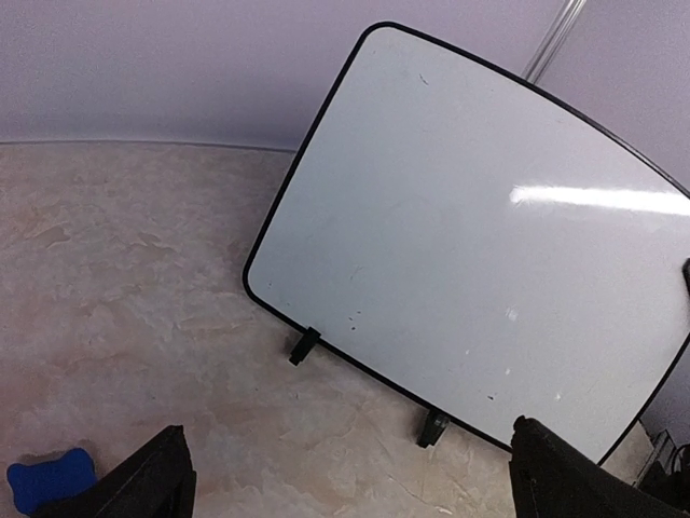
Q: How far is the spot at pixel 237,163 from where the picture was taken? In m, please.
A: I'd estimate 0.540m.
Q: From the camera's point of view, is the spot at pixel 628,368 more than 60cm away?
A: no
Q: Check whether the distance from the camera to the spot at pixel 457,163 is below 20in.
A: yes
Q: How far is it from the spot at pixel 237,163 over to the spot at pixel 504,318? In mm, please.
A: Best guess: 424mm.
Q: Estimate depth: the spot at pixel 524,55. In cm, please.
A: Somewhere near 68.2cm.
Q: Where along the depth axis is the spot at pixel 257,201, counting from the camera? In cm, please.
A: 49.4cm, roughly.
